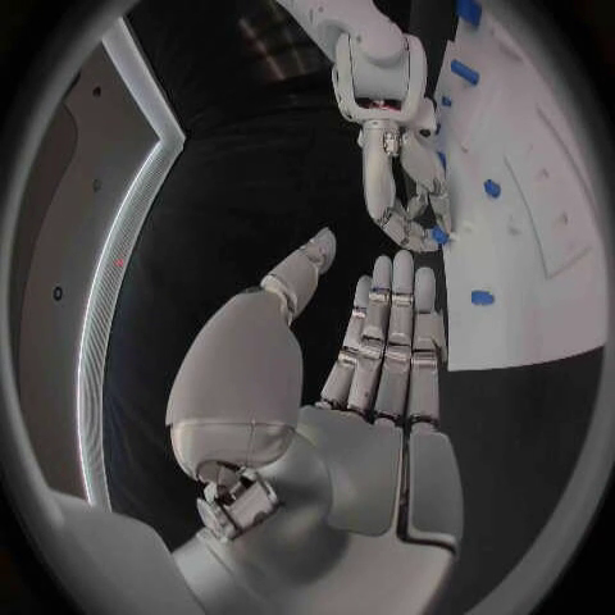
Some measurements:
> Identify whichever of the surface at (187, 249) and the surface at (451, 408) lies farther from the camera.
surface at (187, 249)
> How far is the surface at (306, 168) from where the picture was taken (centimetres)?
85.4
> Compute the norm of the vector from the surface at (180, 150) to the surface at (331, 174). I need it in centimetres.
160.6
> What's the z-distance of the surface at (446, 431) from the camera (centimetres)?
17.6
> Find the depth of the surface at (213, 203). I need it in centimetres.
85.7
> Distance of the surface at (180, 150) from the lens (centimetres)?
116.5
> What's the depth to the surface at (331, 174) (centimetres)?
82.5
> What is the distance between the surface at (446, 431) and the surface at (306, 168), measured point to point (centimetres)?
103.8
